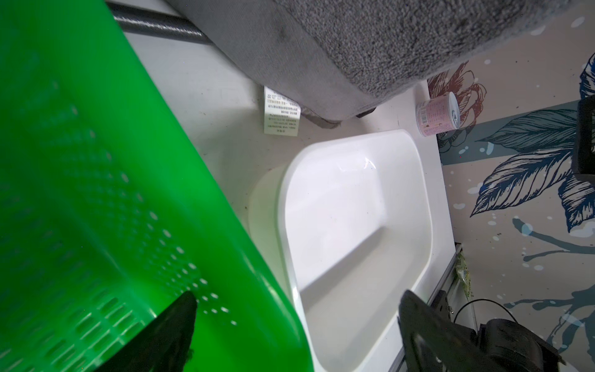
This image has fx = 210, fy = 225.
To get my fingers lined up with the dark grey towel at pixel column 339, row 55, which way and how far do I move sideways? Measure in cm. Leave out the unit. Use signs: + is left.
-3.1
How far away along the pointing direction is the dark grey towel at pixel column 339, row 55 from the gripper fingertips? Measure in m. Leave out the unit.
0.107
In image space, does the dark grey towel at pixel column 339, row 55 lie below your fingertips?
no
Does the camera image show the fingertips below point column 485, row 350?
no
